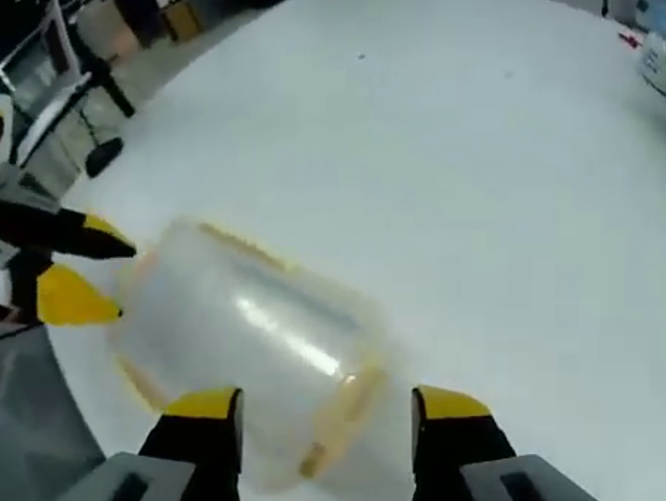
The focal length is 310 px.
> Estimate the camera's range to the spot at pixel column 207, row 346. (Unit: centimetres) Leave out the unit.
23
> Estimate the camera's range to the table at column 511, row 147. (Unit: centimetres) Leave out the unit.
25
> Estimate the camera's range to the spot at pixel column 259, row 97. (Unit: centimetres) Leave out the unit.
41
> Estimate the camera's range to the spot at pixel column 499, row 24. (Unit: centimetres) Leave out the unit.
40
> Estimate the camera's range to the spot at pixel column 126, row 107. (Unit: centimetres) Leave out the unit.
71
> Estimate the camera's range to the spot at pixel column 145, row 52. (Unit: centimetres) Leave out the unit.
394
